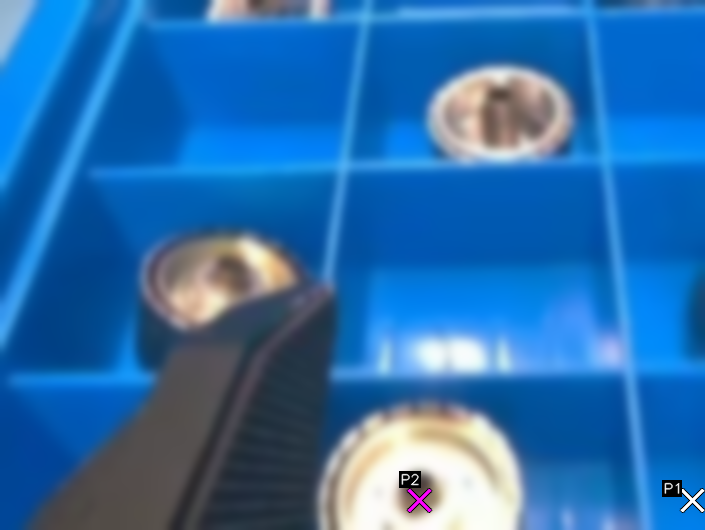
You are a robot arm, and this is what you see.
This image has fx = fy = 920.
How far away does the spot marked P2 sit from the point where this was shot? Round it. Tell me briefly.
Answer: About 15 cm.
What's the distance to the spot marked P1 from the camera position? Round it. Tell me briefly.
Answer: 17 cm, roughly.
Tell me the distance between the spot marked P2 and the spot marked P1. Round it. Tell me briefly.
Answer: Looks like 5 cm.
